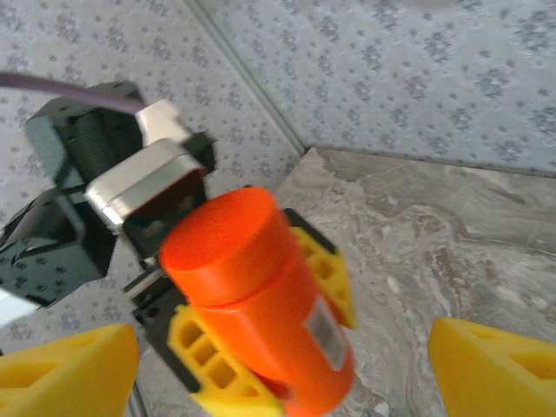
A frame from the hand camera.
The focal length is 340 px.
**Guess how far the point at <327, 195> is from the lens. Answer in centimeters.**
77.1 centimeters

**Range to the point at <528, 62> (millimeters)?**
404 millimeters

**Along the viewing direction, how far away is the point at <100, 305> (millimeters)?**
779 millimeters

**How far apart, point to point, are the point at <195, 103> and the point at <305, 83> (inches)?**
10.4 inches

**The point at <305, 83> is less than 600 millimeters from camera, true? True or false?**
False

